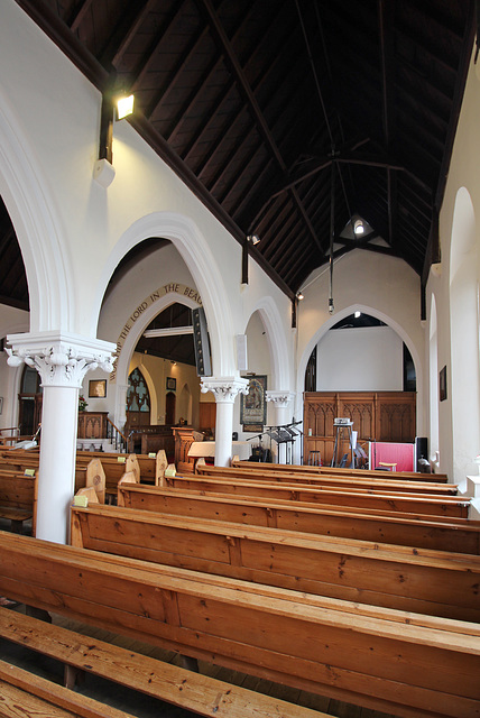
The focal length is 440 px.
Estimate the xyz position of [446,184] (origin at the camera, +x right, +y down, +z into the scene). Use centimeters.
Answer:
(225, -189, 475)

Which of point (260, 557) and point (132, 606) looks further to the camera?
point (260, 557)

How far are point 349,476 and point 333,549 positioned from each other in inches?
129

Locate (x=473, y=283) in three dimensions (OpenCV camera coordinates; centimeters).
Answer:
(247, -80, 461)

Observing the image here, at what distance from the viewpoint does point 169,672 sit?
57.9 inches

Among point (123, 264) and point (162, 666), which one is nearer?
point (162, 666)

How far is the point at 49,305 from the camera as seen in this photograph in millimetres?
3621

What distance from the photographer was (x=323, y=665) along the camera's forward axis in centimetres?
149

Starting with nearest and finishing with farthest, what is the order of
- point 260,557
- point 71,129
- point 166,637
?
point 166,637 → point 260,557 → point 71,129

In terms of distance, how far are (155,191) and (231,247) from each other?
2.20 m

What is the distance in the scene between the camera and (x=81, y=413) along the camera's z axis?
940 centimetres

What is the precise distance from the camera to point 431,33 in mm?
3762

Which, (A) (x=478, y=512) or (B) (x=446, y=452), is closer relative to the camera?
(A) (x=478, y=512)

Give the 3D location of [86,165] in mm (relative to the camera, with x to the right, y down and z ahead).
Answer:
(-1329, -1679, 3795)

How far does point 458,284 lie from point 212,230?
3.29 meters

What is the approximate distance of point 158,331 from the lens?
11945 mm

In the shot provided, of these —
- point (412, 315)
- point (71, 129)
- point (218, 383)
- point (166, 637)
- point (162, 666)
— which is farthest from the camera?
point (412, 315)

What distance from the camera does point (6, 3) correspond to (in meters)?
3.07

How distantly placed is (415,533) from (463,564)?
783 mm

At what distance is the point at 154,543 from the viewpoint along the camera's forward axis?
2555 mm

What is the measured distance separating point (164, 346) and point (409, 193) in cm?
998

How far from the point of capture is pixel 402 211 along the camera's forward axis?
7.82 m

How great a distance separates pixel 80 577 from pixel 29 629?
0.27 metres
